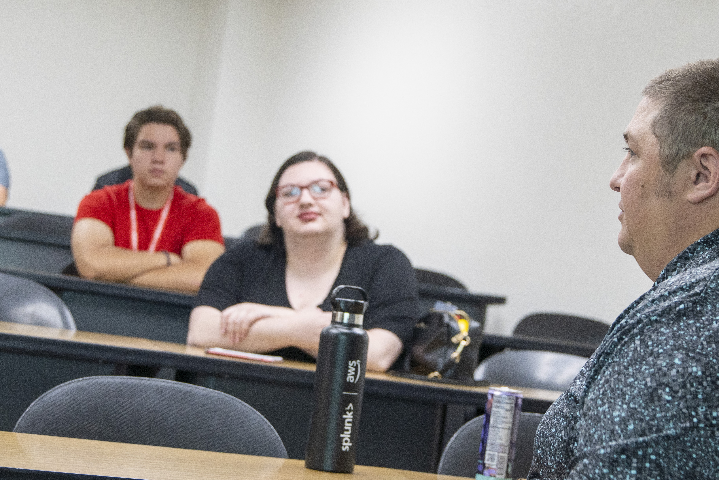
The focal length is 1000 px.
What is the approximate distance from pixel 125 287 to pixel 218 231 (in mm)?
701

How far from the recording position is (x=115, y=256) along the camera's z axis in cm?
351

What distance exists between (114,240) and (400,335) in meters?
1.46

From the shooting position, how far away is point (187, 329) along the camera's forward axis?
3.24 metres

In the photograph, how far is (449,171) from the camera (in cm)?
579

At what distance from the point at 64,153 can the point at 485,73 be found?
11.8ft

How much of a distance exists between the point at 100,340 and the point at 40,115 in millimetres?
5791

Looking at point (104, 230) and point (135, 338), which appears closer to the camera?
point (135, 338)

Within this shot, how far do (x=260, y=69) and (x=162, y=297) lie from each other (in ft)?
15.5

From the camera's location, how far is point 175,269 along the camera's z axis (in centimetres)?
351

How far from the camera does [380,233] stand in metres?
4.87

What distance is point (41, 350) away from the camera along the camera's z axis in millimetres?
2090

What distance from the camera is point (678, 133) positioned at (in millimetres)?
1143

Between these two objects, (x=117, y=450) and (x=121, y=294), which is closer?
(x=117, y=450)

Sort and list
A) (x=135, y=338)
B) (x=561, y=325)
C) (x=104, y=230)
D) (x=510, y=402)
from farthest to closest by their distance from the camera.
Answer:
1. (x=561, y=325)
2. (x=104, y=230)
3. (x=135, y=338)
4. (x=510, y=402)

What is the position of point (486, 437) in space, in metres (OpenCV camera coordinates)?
(0.20, 0.31, 1.59)

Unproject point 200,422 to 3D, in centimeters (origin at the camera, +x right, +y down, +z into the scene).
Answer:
(-26, 29, 162)

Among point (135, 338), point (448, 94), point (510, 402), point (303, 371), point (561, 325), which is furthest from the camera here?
point (448, 94)

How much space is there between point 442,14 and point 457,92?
546 millimetres

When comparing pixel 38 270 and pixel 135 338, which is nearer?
pixel 135 338

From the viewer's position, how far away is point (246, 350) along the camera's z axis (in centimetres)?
263

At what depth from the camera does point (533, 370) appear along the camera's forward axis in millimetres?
2913

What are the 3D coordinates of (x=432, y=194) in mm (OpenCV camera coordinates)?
(436, -270, 5915)
